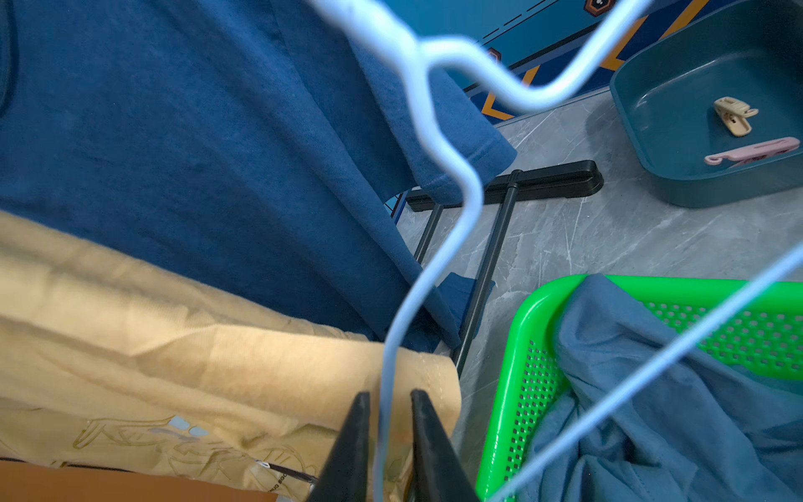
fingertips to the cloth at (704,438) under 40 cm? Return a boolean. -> true
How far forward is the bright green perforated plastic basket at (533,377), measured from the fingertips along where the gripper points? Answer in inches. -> 5.3
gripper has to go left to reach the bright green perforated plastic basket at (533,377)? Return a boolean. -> false
